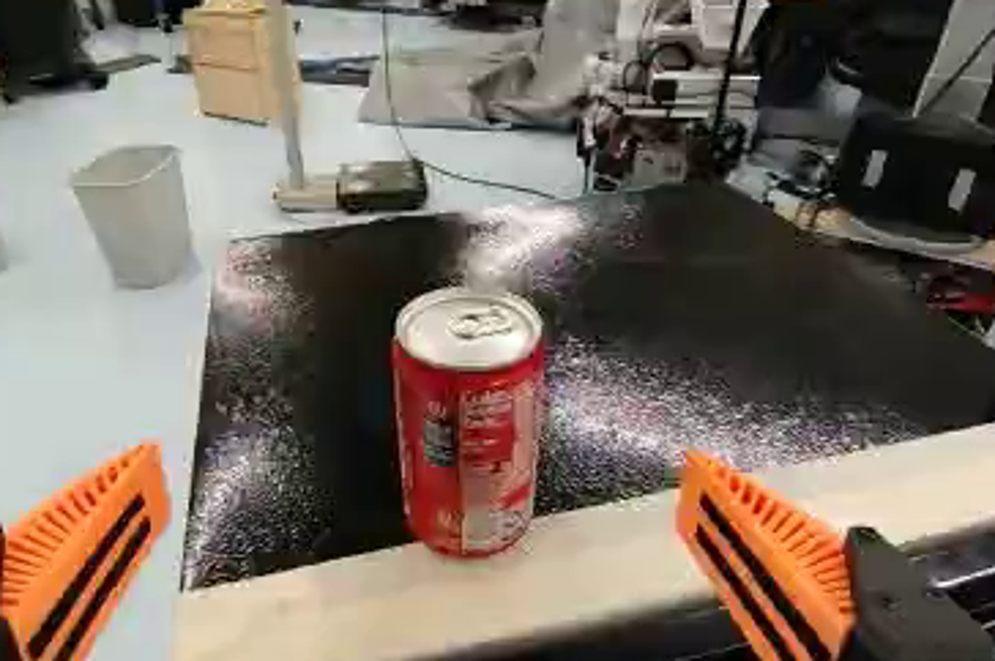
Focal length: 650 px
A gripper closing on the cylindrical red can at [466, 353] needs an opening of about 5.3 centimeters.
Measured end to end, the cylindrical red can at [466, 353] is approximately 11.2 centimeters.
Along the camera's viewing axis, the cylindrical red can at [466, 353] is 23.4 centimeters out.
